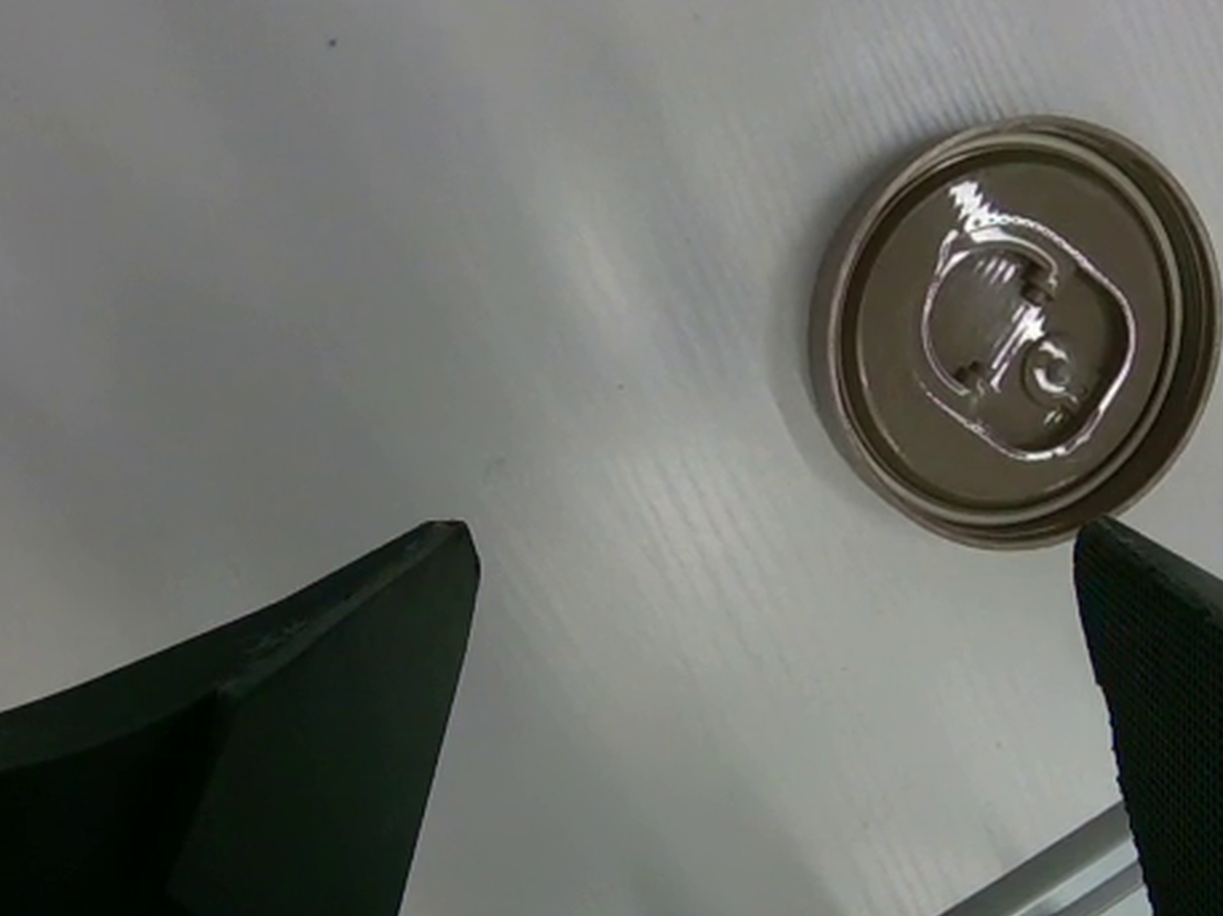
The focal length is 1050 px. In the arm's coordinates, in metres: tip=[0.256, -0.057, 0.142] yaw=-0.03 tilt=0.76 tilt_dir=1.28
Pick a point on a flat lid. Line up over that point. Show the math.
Flat lid: at (1016, 332)
Going straight down, the gripper lands at: (655, 419)
Offset right in the image ≈ 0.101 m
Offset up in the image ≈ 0.021 m
Image right, in the arm's axes = (cos(yaw), sin(yaw)) = (cos(-0.03), sin(-0.03)) = (1.000, -0.030)
Image up, in the arm's axes = (-sin(yaw), cos(yaw)) = (0.030, 1.000)
Move = offset right × image right + offset up × image up = 0.101 × (1.000, -0.030) + 0.021 × (0.030, 1.000) = (0.102, 0.018) m
Target = tip + move = (0.256, -0.057) + (0.102, 0.018) = (0.358, -0.039) m
Length of the move = √(0.102² + 0.018²) = 0.104 m
Already lined up (within 0.02 m)? 0.104 ≥ 0.02, so no
